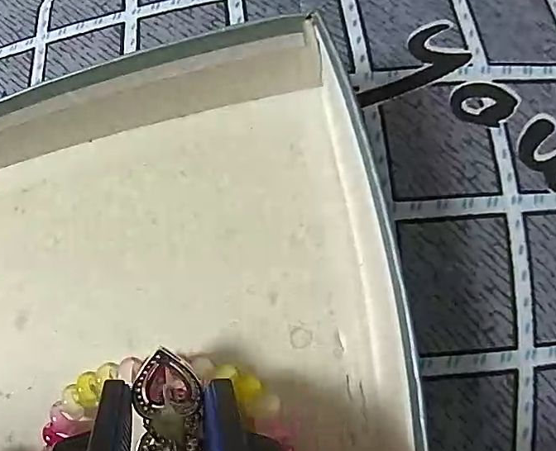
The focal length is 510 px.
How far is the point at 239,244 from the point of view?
144mm

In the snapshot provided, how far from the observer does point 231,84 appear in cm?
14.5

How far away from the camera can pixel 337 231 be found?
14.2 centimetres

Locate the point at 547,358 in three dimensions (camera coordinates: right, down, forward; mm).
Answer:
(78, 34, 126)

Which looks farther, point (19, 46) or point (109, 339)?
point (19, 46)

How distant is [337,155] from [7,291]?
0.113 meters

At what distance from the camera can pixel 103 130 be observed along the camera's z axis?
0.154 metres

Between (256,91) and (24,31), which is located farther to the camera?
(24,31)

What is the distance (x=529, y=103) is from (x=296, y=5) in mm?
84

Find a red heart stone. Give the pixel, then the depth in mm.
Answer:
(167, 387), 121 mm

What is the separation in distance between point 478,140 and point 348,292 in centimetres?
6.2

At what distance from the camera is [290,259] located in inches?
5.57

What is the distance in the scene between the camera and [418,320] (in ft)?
0.441

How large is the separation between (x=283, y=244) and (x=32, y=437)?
0.097 meters

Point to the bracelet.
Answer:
[85,392]

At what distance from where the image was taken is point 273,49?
0.132 m

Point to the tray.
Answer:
(375, 168)

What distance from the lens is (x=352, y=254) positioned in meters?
0.139

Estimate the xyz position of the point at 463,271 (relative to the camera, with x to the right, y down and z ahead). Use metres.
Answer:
(0.053, 0.012, 0.136)

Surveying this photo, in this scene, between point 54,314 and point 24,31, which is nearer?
point 54,314
